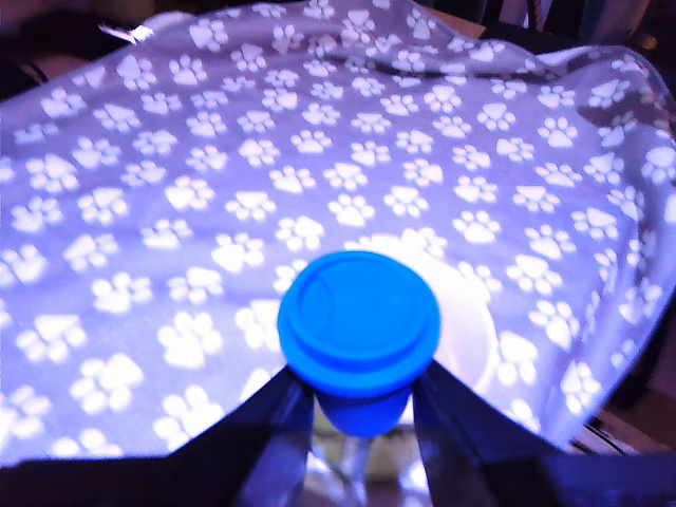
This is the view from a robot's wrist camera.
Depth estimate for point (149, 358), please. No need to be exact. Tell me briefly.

Measured from the camera, point (149, 358) is 25 cm away.

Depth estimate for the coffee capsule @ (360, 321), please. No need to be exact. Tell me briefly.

Measured from the camera, the coffee capsule @ (360, 321) is 10 cm away.

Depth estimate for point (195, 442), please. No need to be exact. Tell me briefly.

Measured from the camera, point (195, 442) is 8 cm away.

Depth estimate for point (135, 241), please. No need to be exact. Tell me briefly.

Measured from the camera, point (135, 241) is 31 cm away.

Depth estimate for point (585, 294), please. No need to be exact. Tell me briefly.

Measured from the camera, point (585, 294) is 30 cm away.

